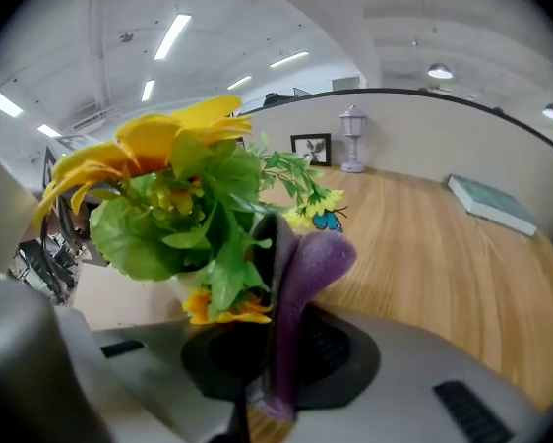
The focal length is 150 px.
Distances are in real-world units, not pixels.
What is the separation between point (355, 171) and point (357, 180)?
0.068 m

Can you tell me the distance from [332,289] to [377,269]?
0.059 m

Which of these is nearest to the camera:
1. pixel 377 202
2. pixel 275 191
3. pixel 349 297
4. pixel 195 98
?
pixel 349 297

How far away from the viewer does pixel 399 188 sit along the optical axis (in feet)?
0.932

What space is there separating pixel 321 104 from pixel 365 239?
0.466 m

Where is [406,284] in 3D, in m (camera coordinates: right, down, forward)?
(0.136, 0.066, 0.117)

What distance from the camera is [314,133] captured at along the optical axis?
0.473 meters

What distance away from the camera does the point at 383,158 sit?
37.4cm

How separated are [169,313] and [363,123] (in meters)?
0.558

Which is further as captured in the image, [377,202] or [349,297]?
[377,202]

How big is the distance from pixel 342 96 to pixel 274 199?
39.1cm

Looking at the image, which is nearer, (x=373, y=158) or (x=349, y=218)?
(x=349, y=218)

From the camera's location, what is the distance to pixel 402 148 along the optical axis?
0.321 meters

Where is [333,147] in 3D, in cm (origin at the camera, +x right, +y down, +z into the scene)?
(19.3, -25.7, 45.9)

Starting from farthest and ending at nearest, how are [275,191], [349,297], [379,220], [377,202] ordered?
[275,191] → [377,202] → [379,220] → [349,297]

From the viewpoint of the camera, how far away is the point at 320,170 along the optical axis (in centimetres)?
45.3

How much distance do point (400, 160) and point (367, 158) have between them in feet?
0.342

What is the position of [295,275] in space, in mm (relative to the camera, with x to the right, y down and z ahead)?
(10, 29, 78)

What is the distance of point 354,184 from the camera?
33.1 centimetres

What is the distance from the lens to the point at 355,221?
21.5cm

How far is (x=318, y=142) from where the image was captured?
0.459m

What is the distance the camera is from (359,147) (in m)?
0.404

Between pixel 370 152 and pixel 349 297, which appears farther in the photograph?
pixel 370 152
